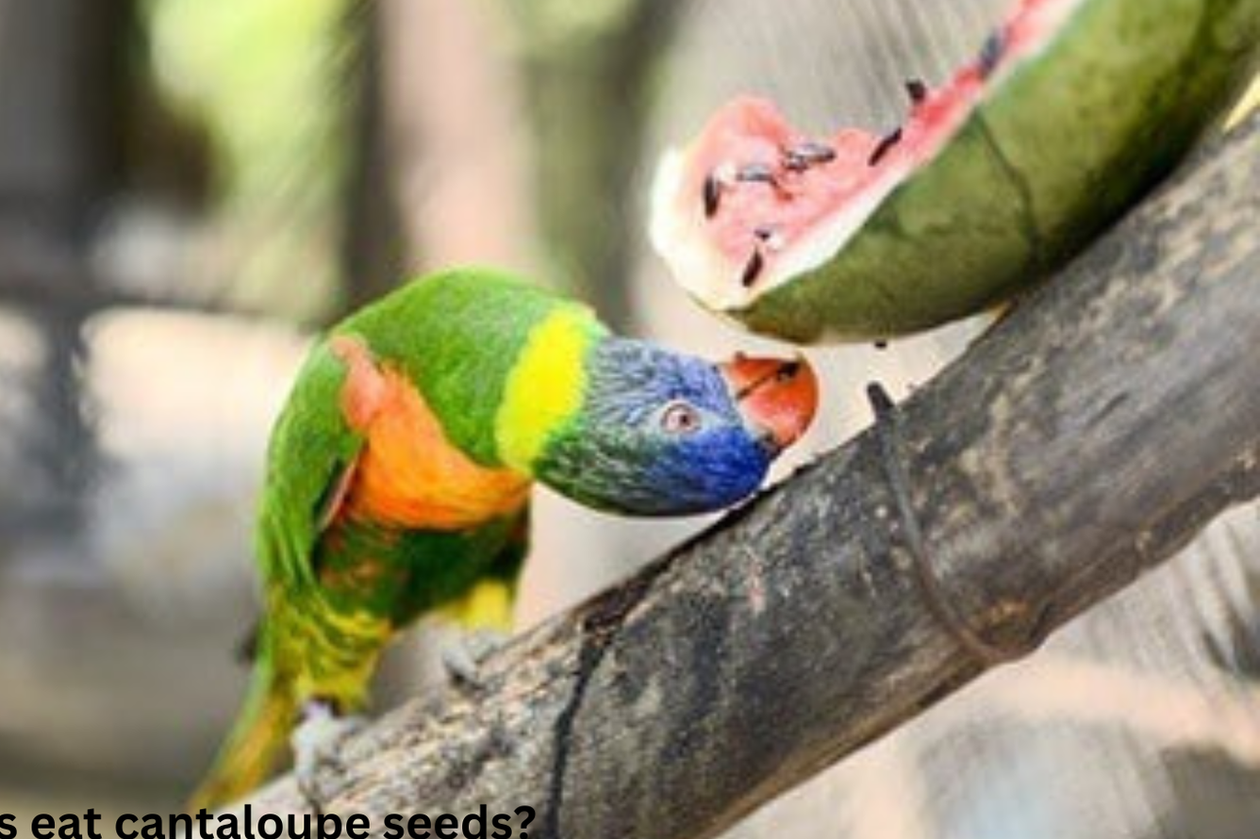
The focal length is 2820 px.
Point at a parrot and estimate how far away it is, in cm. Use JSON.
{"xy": [467, 471], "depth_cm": 60.9}
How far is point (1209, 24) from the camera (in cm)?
45.0
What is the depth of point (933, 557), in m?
0.485
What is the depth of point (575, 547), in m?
0.788
